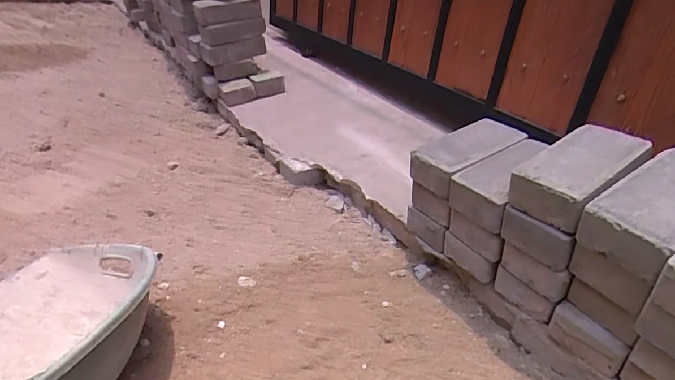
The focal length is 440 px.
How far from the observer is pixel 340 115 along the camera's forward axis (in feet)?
4.194

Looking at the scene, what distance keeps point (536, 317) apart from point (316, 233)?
1.562ft

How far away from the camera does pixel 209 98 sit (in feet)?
5.047

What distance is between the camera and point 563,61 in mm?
895

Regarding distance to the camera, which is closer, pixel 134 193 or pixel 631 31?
pixel 631 31

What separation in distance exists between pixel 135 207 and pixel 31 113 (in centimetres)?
69.4

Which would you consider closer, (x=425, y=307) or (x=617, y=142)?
(x=617, y=142)

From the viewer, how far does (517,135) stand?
792 millimetres

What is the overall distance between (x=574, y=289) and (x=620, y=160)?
190mm

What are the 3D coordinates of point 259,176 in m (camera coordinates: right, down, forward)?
(-0.208, -0.037, 1.182)

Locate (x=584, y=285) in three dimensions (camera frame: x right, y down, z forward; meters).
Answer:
(0.340, 0.131, 0.610)

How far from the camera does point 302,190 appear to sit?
1.148 meters

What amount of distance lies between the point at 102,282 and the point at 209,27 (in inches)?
35.22

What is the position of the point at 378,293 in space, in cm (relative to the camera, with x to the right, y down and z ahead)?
(7.8, 19.6, 83.8)

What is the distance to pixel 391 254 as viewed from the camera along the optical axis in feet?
3.091

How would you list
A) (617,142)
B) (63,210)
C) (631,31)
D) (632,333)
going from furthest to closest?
(63,210)
(631,31)
(617,142)
(632,333)

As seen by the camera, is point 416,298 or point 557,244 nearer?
point 557,244

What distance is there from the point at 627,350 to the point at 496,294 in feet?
0.684

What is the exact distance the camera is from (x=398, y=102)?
1416mm

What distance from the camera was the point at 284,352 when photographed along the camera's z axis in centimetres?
72.0

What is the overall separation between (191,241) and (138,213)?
0.162 m

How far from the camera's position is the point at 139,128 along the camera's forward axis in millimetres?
1356

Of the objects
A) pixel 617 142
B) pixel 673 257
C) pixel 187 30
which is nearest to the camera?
pixel 673 257
